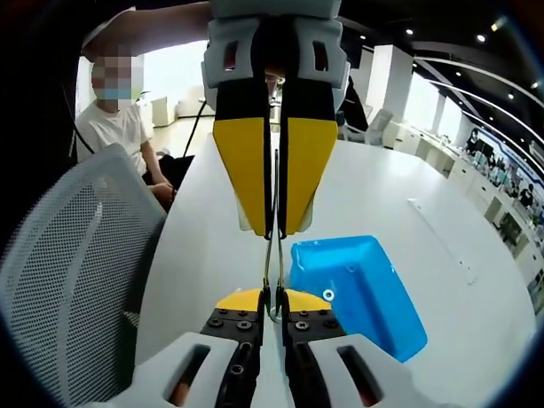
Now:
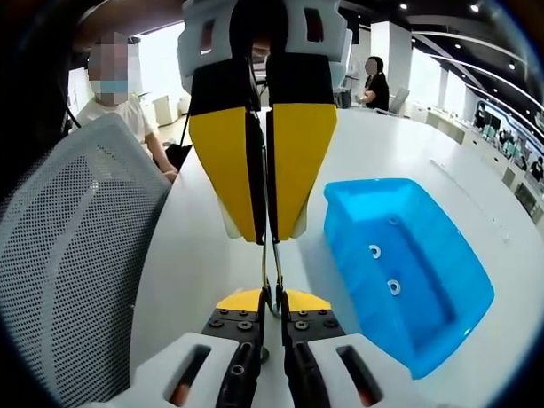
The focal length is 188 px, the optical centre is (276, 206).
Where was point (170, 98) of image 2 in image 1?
[169, 99]
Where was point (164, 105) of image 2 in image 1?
[162, 106]
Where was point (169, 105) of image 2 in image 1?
[167, 106]
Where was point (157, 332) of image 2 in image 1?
[158, 341]
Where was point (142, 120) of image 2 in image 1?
[139, 128]
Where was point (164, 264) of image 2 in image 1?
[163, 289]
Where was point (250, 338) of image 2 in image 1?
on the gripper
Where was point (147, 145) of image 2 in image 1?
[142, 153]
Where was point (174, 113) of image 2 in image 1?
[171, 115]
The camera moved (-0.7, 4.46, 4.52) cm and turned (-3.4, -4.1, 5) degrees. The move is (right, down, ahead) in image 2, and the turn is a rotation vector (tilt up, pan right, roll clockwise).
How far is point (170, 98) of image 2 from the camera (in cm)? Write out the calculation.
Same point in image 1: (169, 99)
Lens distortion: too large to triangulate
Depth: about 300.9 cm
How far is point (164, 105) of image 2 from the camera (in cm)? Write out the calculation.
Same point in image 1: (162, 106)
Lens distortion: too large to triangulate
Depth: about 290.6 cm
